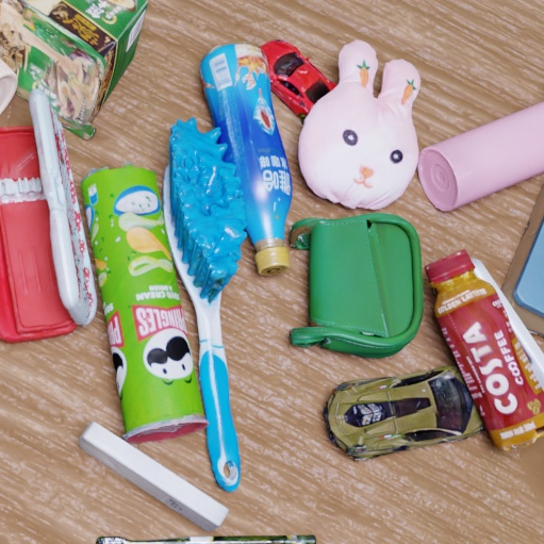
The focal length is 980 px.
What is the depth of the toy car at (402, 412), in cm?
86.5
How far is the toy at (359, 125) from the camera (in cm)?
92.3
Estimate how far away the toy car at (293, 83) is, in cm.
95.4
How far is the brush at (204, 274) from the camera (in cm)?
84.8
